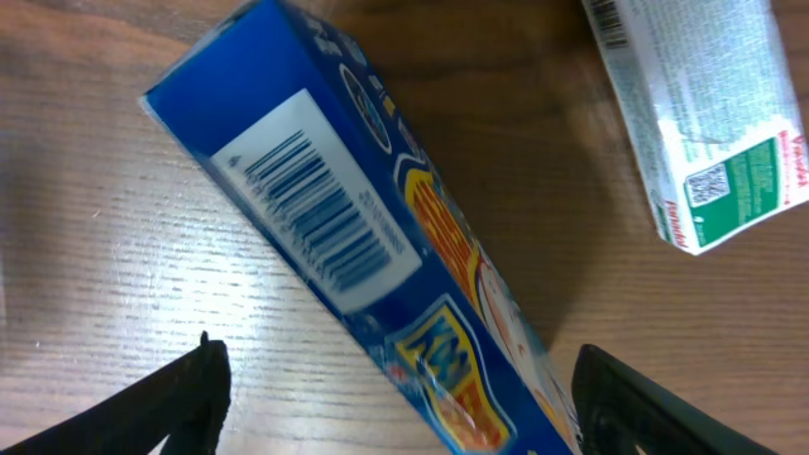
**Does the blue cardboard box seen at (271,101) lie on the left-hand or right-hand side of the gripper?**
Left

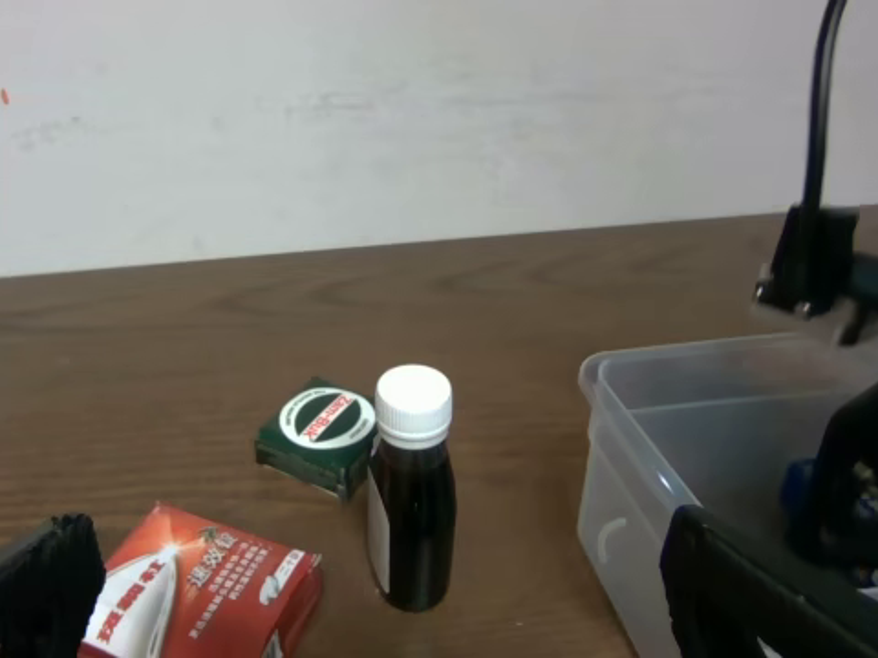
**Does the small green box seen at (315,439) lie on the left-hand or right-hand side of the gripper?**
Left

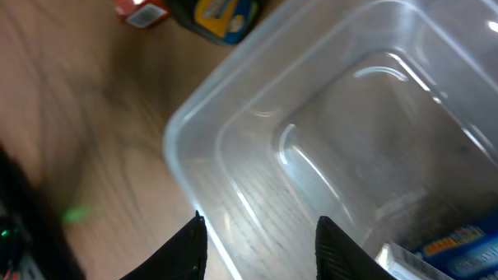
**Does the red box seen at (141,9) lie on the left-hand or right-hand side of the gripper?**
Left

